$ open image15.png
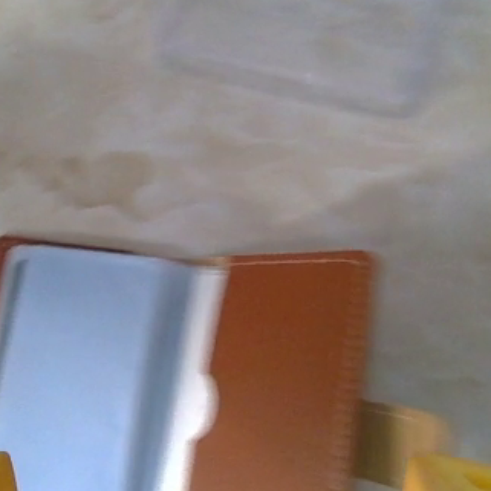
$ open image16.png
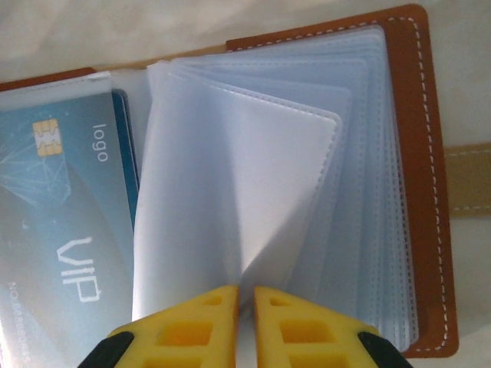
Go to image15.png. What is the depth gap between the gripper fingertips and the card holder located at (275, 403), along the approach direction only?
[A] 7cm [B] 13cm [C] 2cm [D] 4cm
A
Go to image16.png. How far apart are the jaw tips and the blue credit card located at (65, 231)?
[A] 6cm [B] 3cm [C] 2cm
A
